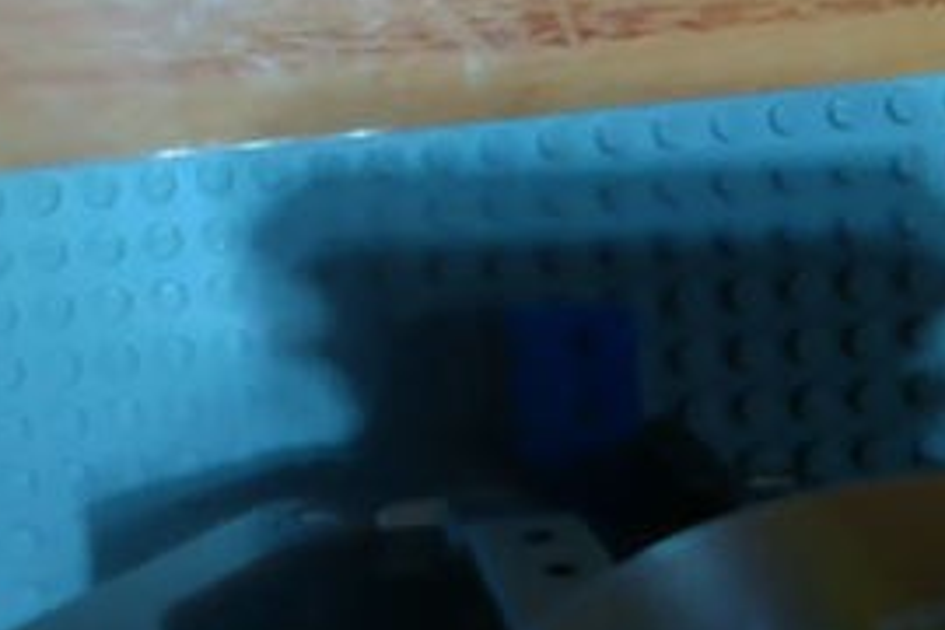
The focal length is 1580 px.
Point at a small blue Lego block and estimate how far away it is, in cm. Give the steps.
Location: (572, 341)
Opposite edges: (570, 307), (579, 457)
Size in the image = sqrt((579 - 570)^2 + (457 - 307)^2) = 150 px
Real size: about 2.0 cm
Depth = focal length * real size / size in the image = 1580 * 2.0 / 150 = 21.1 cm
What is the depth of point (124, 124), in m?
0.22
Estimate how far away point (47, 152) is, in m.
0.22
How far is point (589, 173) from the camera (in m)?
0.22
